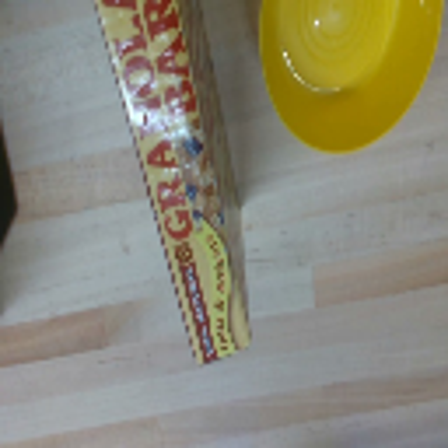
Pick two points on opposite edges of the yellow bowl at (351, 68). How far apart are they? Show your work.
True span ≈ 10.4 cm
Edges: (267, 77), (425, 77)
Apparent span = 425 - 267 = 158 px
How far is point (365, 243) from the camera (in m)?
0.359
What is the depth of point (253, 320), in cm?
38.5
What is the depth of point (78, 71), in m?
0.312
